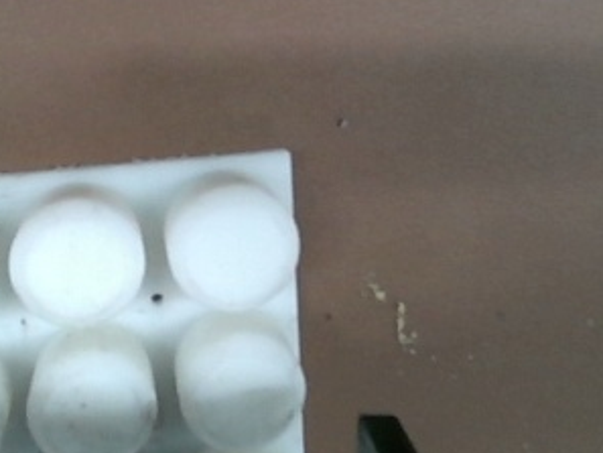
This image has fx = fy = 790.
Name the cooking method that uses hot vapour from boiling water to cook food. Steaming
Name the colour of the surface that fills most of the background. Brown
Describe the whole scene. A white piece with large round studs, like part of a toy building brick, enters from the lower left on a plain brown surface. Small pale crumbs and dark specks are scattered about. A small black object, possibly a gripper tip, pokes in at the bottom edge.
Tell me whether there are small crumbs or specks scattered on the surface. Yes, there are.
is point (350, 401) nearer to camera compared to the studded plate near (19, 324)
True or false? False
